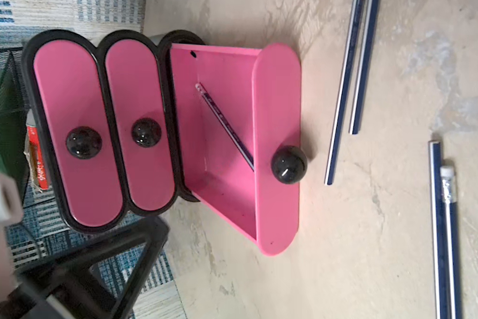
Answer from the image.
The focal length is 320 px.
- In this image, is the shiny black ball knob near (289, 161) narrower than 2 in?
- yep
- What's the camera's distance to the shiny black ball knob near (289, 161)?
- 26.3 cm
